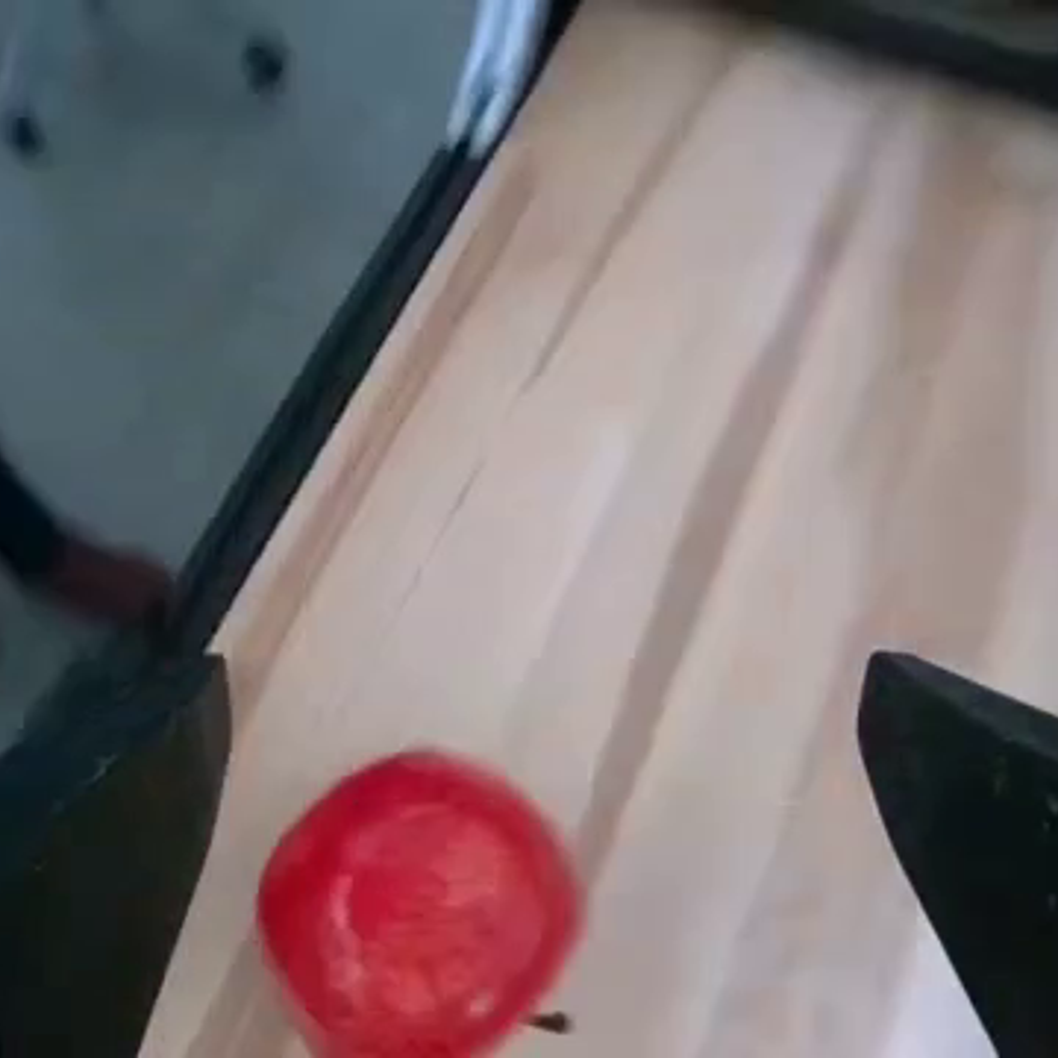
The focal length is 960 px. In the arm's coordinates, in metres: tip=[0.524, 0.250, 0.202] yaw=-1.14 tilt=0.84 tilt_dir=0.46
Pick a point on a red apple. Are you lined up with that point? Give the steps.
Red apple: at (421, 894)
Where the gripper would land if lowered vertically: (512, 865)
Gap right in the image ≈ -0.021 m
Gap up in the image ≈ -0.007 m
Image right, in the arm's axes = (cos(yaw), sin(yaw)) = (cos(-1.14), sin(-1.14)) = (0.418, -0.909)
Image up, in the arm's axes = (-sin(yaw), cos(yaw)) = (0.909, 0.418)
Move = gap right × image right + gap up × image up = -0.021 × (0.418, -0.909) + (-0.007) × (0.909, 0.418) = (-0.015, 0.016) m
New position = tip + move = (0.524, 0.250) + (-0.015, 0.016) = (0.509, 0.266) m
Distance to move = √((-0.015)² + 0.016²) = 0.022 m
Lined up (within 0.02 m)? 0.022 ≥ 0.02, so no
